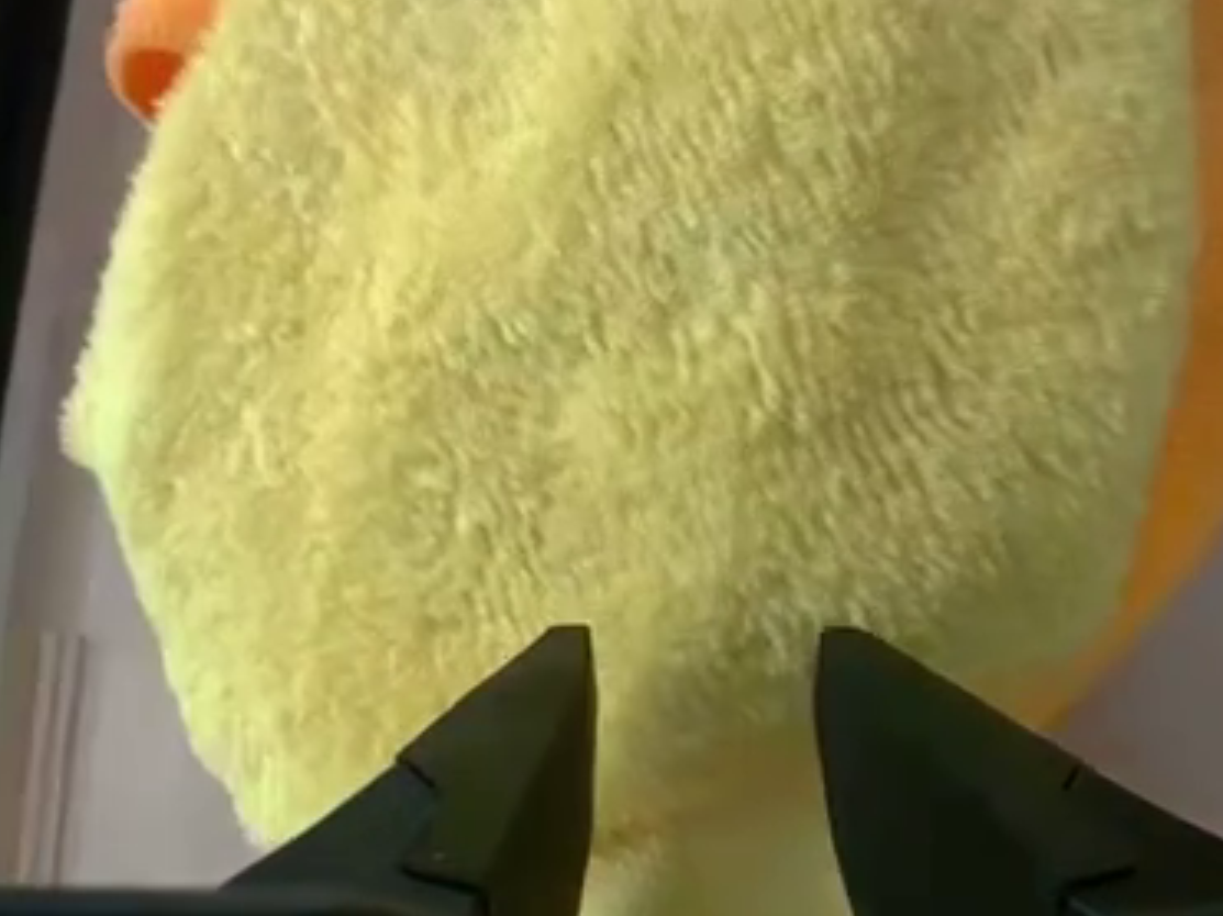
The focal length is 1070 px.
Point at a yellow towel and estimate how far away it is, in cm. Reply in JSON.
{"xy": [637, 324], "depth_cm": 11.5}
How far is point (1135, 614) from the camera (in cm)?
13.2
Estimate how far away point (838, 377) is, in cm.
10.8
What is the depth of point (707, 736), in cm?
10.8
